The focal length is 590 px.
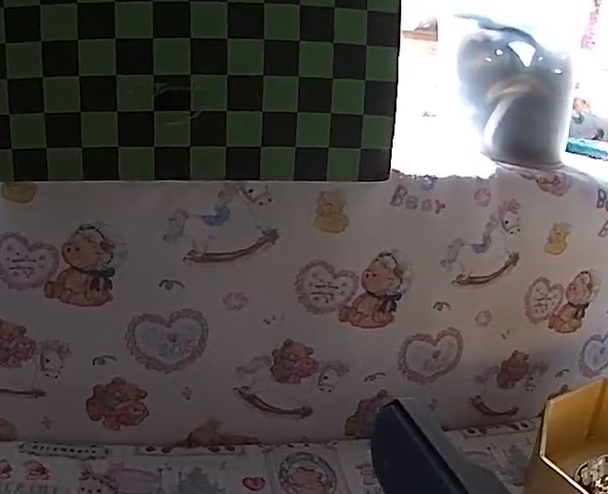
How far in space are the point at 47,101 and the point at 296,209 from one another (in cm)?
11.0

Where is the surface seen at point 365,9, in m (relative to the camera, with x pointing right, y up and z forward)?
(0.027, 0.086, 0.204)

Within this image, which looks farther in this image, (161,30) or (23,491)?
(23,491)

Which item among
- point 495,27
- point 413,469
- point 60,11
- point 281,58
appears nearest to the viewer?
point 413,469

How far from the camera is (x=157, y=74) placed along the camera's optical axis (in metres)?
0.193

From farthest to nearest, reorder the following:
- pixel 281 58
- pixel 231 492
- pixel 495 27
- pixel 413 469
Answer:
pixel 495 27
pixel 231 492
pixel 281 58
pixel 413 469

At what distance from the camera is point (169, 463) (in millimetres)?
259

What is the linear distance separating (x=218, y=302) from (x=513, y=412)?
0.638ft

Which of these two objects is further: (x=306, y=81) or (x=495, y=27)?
(x=495, y=27)

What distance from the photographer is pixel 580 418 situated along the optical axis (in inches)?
11.52

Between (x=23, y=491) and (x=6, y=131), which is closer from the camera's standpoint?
(x=6, y=131)

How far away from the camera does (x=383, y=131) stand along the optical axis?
22.4 centimetres

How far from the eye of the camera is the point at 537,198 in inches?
10.93

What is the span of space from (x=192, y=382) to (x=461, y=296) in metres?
0.138

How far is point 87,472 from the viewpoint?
23.9 cm

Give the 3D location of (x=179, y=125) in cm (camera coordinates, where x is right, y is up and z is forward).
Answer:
(-4.4, 4.4, 20.2)

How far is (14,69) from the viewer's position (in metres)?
0.179

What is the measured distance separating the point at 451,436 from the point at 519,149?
0.502 feet

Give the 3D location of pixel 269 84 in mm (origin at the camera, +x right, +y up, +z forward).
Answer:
(-11, 58, 205)

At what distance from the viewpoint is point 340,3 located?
20.1 centimetres

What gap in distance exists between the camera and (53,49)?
0.591ft

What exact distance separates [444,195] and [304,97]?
0.089 meters

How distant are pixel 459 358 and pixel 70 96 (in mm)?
226
